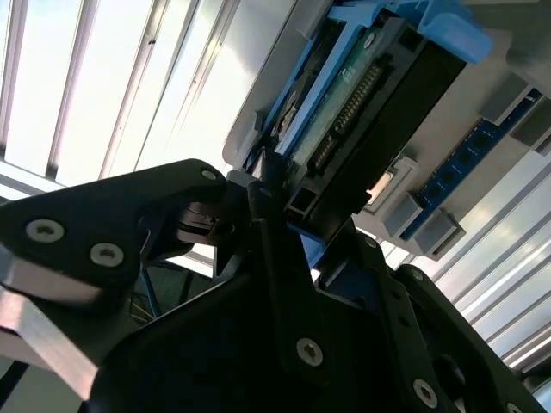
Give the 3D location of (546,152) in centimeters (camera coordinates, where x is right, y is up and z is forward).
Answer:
(19.2, 3.6, 23.8)

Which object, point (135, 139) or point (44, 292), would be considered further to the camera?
point (135, 139)

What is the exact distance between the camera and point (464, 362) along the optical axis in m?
0.096

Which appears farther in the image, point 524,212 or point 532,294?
point 532,294

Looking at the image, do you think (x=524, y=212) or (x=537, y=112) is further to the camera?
(x=524, y=212)

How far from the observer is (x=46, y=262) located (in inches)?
2.44

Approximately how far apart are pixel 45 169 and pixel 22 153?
1.9cm

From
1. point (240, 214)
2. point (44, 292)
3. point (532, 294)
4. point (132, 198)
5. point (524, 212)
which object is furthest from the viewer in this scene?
point (532, 294)

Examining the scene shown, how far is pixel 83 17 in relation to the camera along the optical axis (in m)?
0.221

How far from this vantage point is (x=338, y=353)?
0.079m

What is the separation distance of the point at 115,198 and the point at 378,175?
2.96 inches

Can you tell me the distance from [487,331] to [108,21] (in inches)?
18.40

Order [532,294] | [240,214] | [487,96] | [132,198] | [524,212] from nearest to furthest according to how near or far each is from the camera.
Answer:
1. [132,198]
2. [240,214]
3. [487,96]
4. [524,212]
5. [532,294]

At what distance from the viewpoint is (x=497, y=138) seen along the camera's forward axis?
0.753 ft

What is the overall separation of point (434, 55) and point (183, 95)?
197 millimetres

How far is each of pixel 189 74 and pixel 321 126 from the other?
0.161 meters

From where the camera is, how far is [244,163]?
0.237 metres

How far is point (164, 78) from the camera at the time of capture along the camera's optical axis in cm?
24.2

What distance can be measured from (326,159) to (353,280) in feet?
0.136

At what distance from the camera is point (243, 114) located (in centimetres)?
25.0

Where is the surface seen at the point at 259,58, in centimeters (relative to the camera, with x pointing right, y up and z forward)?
(-1.0, 10.0, 23.3)

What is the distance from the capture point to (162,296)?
1430 millimetres

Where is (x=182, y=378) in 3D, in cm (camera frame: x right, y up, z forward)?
(-1.6, -3.1, 6.0)
